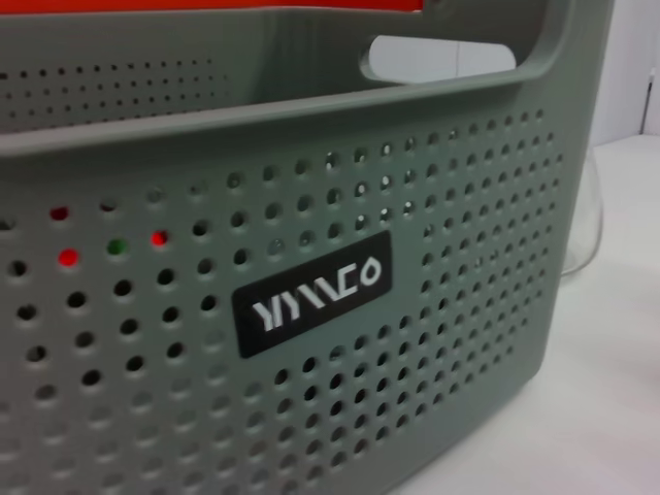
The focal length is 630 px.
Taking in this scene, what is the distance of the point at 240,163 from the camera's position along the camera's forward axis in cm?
15.2

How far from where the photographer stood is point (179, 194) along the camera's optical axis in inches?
5.73

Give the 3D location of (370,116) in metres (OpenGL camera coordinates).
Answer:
(0.013, 0.037, -0.172)

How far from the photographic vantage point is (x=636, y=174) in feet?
2.212

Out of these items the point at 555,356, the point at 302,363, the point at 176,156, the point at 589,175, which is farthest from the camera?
the point at 589,175

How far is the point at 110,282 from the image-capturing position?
143 mm

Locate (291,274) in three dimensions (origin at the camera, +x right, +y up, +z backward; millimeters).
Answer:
(-9, -6, -173)

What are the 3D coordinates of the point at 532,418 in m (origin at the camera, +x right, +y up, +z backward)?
(0.098, -0.078, -0.296)

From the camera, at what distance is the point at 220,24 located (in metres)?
0.403

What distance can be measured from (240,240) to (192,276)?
0.015 m

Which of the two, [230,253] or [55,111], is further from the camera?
[55,111]

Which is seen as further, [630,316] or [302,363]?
[630,316]

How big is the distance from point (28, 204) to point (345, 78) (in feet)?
1.023

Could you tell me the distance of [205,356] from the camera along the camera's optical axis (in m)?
0.164

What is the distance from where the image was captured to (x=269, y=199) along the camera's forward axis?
0.529ft

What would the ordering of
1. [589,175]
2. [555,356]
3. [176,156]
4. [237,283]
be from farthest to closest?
[589,175] > [555,356] > [237,283] > [176,156]

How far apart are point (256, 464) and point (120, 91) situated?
270 millimetres

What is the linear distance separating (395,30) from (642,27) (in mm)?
549

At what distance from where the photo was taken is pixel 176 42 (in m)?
0.391

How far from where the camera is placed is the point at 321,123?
0.162 meters

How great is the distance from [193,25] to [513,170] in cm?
24.7

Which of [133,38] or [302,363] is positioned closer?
[302,363]

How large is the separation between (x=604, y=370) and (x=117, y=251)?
0.279m
